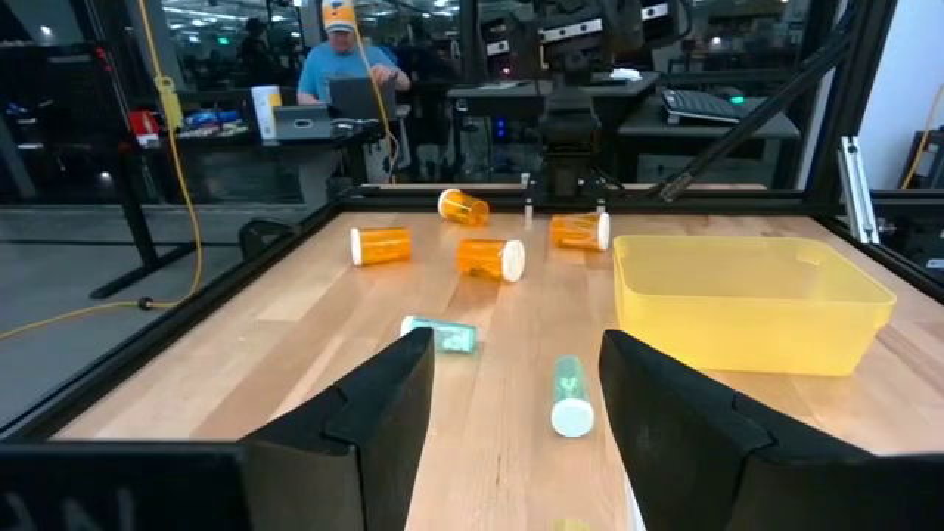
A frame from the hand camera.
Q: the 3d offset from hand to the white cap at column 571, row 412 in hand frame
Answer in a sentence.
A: Travel 0.052 meters to the right, 0.142 meters down and 0.169 meters forward.
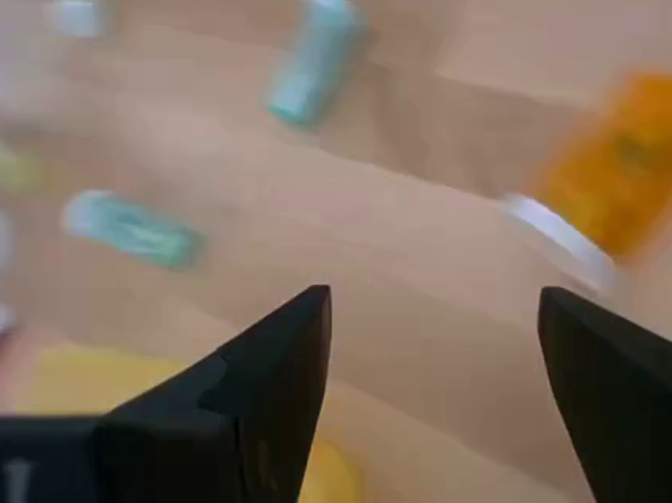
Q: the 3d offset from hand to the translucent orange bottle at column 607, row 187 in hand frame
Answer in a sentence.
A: Travel 0.065 meters to the right, 0.003 meters up and 0.079 meters forward.
